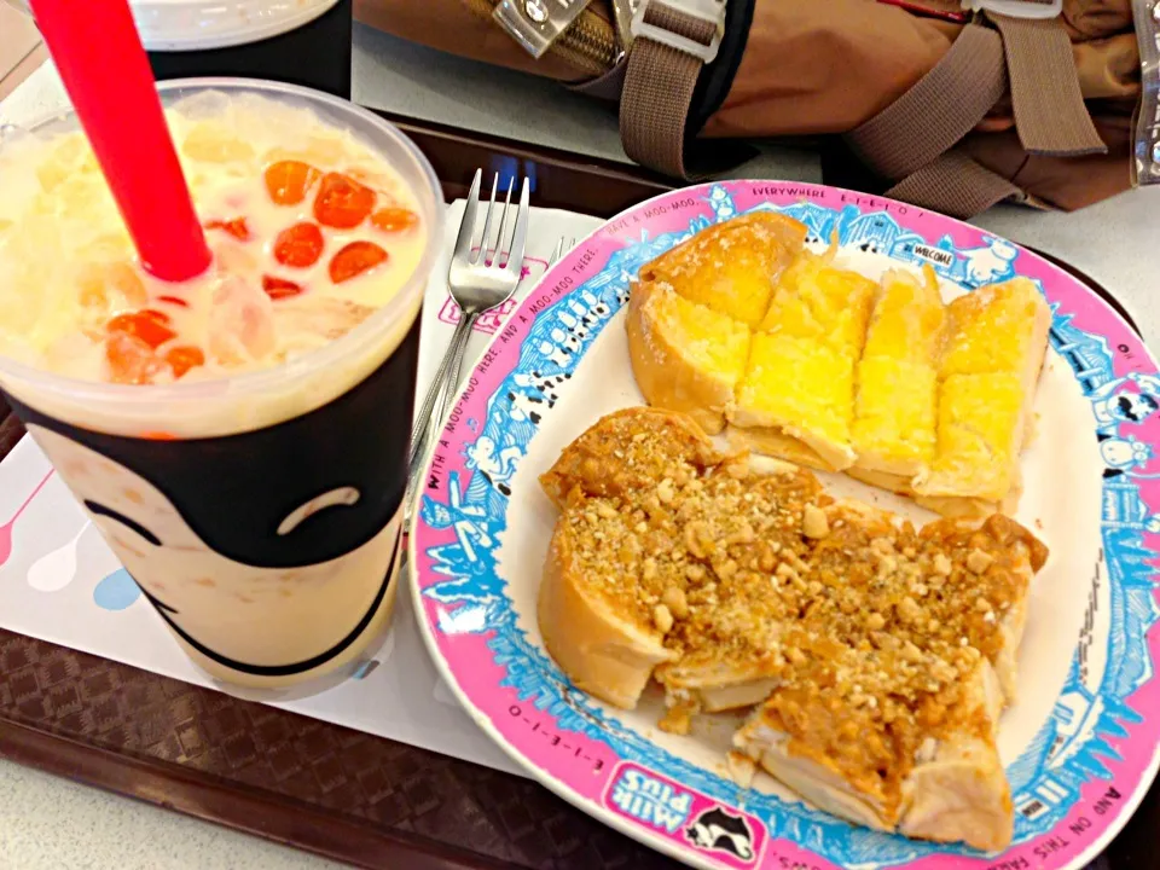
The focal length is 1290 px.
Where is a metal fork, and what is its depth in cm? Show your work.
Pixel: (473, 302)
Edge pixels: (407, 503), (514, 179)
Apparent size = sqrt((514 - 407)^2 + (503 - 179)^2) = 341 px
True size ≈ 10.9 cm
Distance = focal length * true size / apparent size = 1290 * 10.9 / 341 = 41.2 cm
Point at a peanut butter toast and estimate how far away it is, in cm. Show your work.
Pixel: (793, 622)
Edge pixels: (543, 477), (992, 728)
Apparent size = sqrt((992 - 543)^2 + (728 - 477)^2) = 514 px
True size ≈ 13.4 cm
Distance = focal length * true size / apparent size = 1290 * 13.4 / 514 = 33.6 cm
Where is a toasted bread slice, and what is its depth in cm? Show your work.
Pixel: (986, 399)
Edge pixels: (960, 512), (1013, 280)
Apparent size = sqrt((1013 - 960)^2 + (512 - 280)^2) = 238 px
True size ≈ 7.2 cm
Distance = focal length * true size / apparent size = 1290 * 7.2 / 238 = 39.0 cm
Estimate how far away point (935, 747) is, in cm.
31.6
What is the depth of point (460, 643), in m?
0.328
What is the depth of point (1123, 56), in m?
0.454
